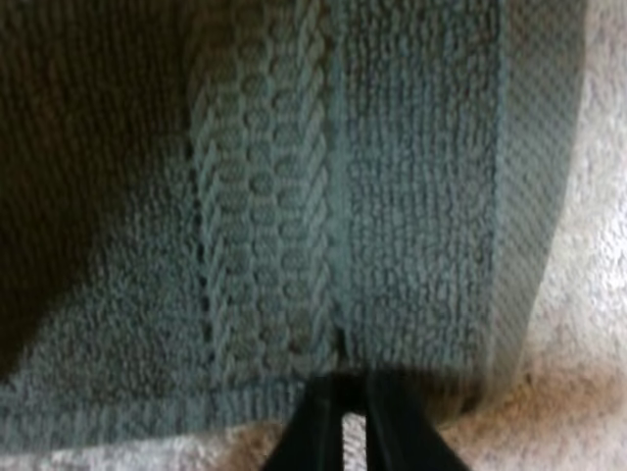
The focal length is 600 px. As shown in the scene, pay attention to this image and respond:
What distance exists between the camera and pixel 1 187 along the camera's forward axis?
96mm

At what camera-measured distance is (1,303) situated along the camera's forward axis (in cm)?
10.0
